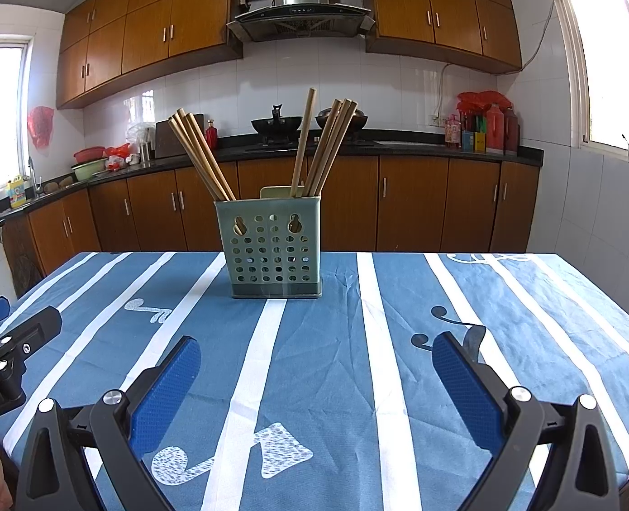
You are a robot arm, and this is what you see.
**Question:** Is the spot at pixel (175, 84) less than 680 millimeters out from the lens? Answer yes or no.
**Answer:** No.

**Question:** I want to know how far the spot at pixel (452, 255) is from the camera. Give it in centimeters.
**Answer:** 50.1 centimeters.

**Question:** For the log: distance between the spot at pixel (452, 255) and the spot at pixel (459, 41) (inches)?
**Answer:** 66.9 inches.

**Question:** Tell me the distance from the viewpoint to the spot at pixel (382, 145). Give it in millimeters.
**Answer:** 1464 millimeters.

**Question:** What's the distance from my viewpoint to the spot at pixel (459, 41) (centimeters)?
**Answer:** 122.5 centimeters.

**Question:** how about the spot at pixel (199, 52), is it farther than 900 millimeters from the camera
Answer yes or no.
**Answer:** Yes.

